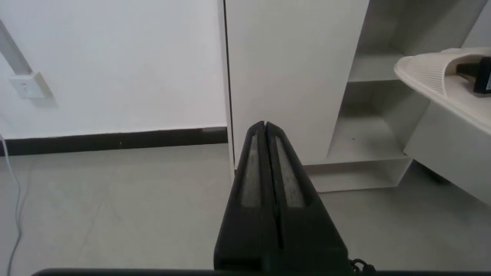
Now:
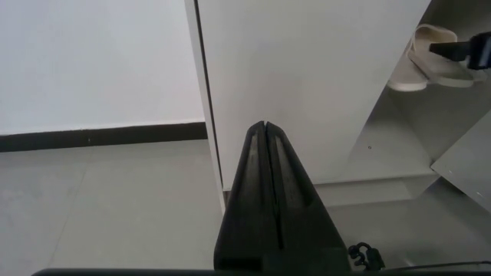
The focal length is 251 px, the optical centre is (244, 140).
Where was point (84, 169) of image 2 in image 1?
[115, 167]
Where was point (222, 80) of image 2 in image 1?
[240, 66]
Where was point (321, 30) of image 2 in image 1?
[301, 32]
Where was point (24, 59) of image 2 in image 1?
[84, 73]
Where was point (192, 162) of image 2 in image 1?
[207, 160]
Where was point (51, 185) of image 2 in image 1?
[88, 179]
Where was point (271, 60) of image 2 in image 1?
[272, 52]
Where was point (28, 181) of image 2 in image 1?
[68, 176]
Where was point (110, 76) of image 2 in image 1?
[146, 86]
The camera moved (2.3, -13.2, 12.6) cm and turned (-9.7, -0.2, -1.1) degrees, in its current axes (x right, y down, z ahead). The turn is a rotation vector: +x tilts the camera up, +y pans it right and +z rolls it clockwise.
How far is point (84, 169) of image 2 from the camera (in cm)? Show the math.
Same point in image 1: (115, 167)
Lens distortion: small
Corrected for the turn = (115, 167) rotated by (9.7, 0.2, 1.1) degrees = (116, 122)
Disparity in y = 122 - 169 = -47 px
Pixels from centre = 122 - 140 = -18 px
Depth = (focal length * move down - pixels from centre * move ahead) / disparity = (251 * (-13.2) - (-18) * 12.6) / (-47) = (-3313.2 - (-226.8)) / (-47) = -3086.4 / (-47) = 65.7 cm
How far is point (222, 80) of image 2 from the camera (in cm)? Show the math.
Same point in image 1: (240, 66)
Lens distortion: small
Corrected for the turn = (240, 66) rotated by (9.7, 0.2, 1.1) degrees = (243, 17)
Disparity in y = 17 - 80 = -63 px
Pixels from centre = 17 - 140 = -123 px
Depth = (focal length * move down - pixels from centre * move ahead) / disparity = (251 * (-13.2) - (-123) * 12.6) / (-63) = (-3313.2 - (-1549.8)) / (-63) = -1763.4 / (-63) = 28.0 cm
